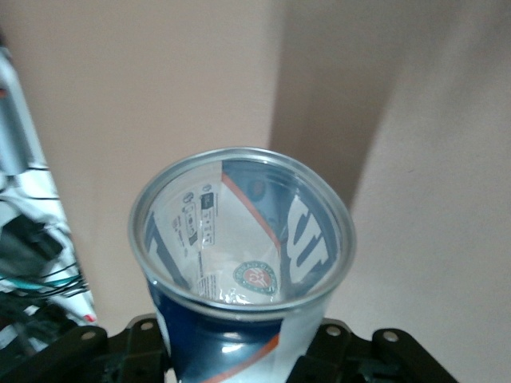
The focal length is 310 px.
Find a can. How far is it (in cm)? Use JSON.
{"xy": [242, 237], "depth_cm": 14.6}
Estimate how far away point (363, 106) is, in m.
0.199
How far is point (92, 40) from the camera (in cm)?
24.0
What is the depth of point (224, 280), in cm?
15.0
